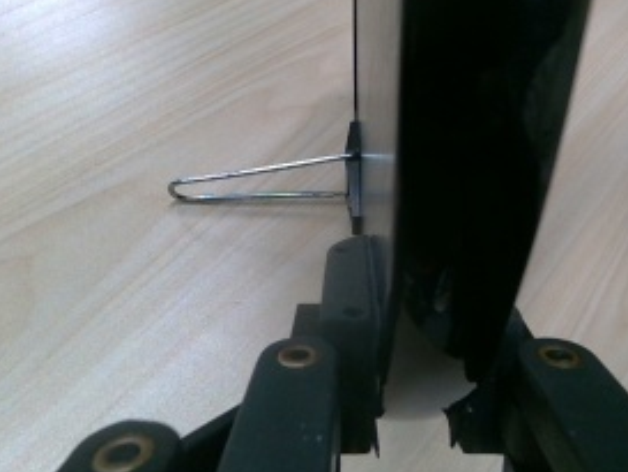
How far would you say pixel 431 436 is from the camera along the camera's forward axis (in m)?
0.168

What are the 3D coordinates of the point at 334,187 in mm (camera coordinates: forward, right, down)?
(215, 9, -21)

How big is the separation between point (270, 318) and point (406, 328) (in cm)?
12.4

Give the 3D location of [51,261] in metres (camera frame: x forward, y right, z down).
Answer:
(0.184, -0.093, 0.009)

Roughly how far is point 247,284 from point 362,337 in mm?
115

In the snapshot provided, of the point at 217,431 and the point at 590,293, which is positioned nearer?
the point at 217,431

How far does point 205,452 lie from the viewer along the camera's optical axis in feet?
0.219

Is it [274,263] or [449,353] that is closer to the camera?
[449,353]

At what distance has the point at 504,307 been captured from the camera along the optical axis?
5.9 centimetres

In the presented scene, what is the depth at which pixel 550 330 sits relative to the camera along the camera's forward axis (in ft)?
0.638

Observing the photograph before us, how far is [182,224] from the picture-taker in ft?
0.649

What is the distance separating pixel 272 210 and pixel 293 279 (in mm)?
32

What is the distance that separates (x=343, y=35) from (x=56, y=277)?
7.13 inches

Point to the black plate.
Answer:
(475, 143)

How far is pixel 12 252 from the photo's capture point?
0.603 feet

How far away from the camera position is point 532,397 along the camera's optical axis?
65 mm

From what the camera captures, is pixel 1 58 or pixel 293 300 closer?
pixel 293 300

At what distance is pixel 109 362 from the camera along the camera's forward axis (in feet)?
0.554
